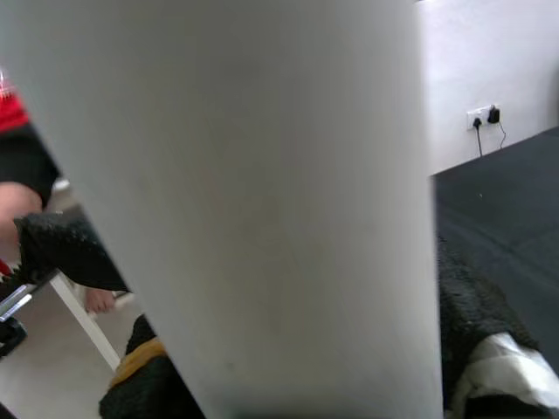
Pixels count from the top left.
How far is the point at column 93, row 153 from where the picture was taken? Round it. Around 5 centimeters
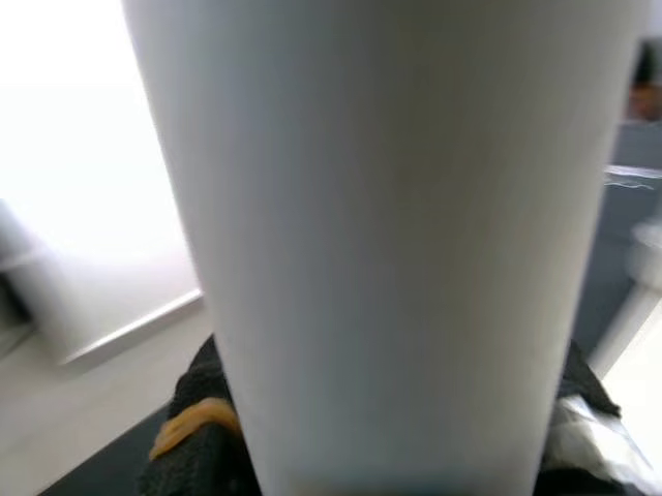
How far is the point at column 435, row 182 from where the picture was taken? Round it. Around 4 centimeters
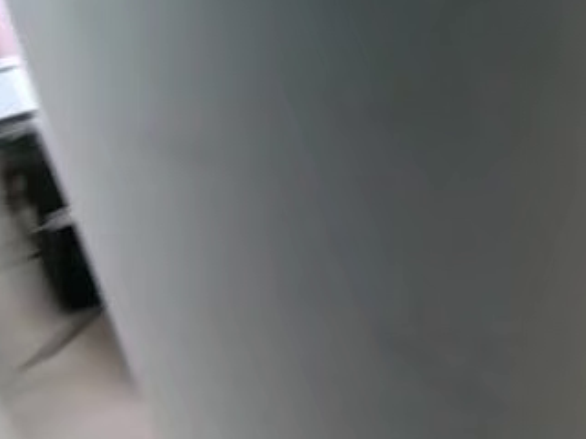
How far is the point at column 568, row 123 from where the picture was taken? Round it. Around 4 centimeters
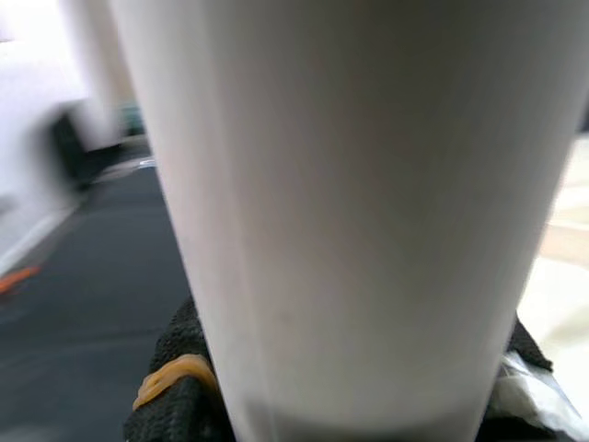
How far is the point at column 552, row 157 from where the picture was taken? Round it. Around 5 centimeters
